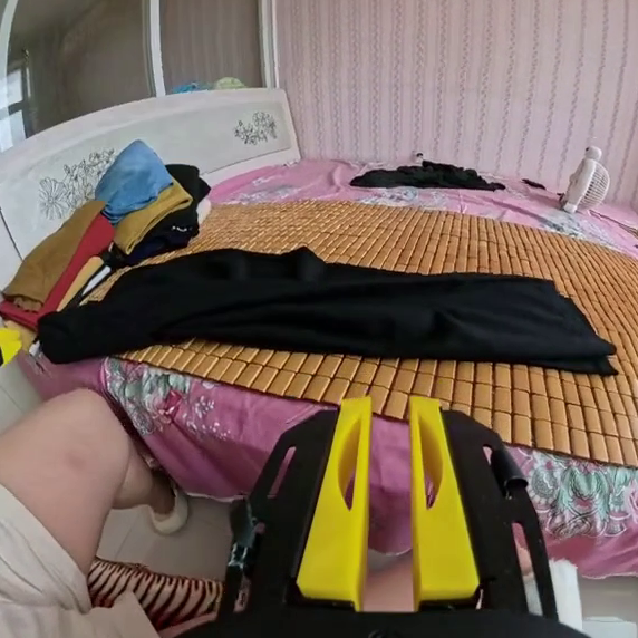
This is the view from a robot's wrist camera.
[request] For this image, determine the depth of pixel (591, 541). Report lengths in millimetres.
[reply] 188 mm
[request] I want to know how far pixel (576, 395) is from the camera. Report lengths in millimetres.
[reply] 292 mm
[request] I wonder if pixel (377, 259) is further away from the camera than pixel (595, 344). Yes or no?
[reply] yes
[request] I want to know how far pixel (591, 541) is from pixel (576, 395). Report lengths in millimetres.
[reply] 183 mm
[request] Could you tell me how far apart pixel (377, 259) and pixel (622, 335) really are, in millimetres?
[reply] 496 mm
